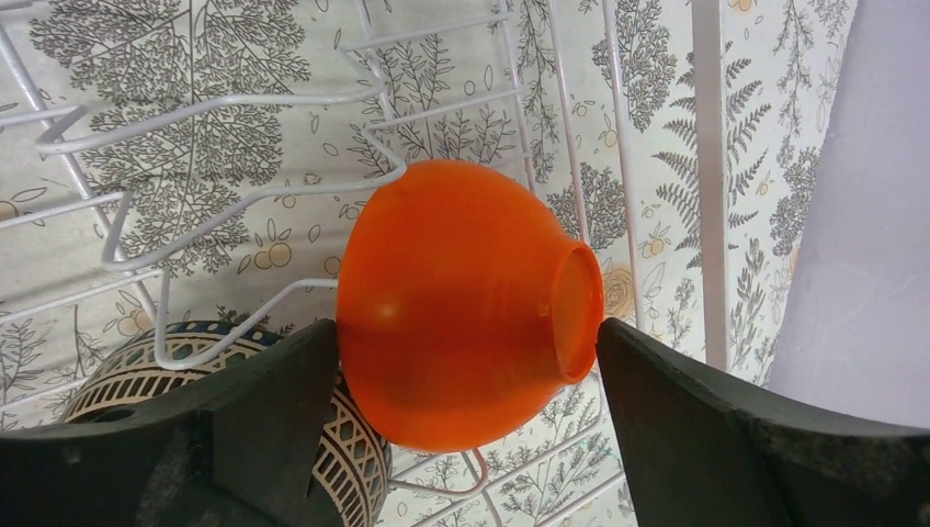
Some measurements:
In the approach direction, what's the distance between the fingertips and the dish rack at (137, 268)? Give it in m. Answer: I'd say 0.041 meters.
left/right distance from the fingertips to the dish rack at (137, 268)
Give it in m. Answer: Probably 0.134 meters to the left.
